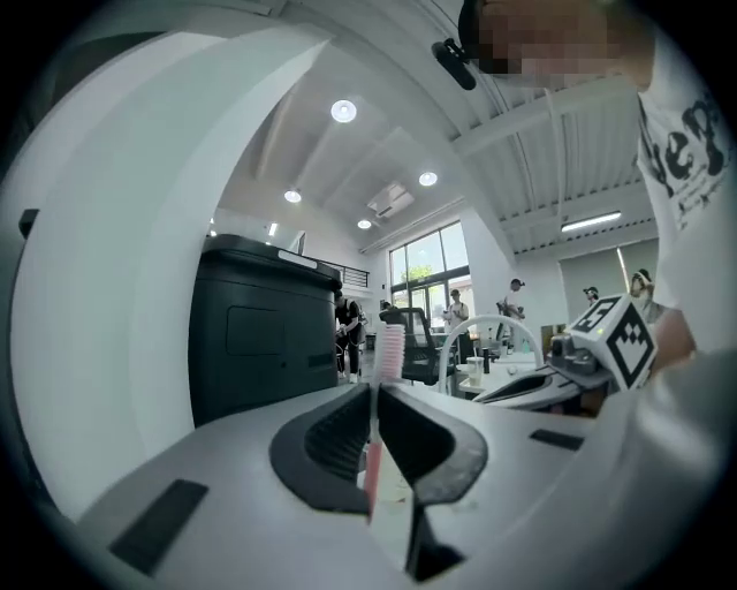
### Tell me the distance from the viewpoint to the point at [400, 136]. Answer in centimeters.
349.1 centimeters

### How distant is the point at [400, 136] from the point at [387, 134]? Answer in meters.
0.328 meters

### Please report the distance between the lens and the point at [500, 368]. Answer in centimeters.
102.5 centimeters

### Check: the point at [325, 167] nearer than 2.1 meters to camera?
No

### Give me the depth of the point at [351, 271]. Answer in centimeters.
684.6 centimeters

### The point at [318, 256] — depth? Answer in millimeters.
6141 millimeters

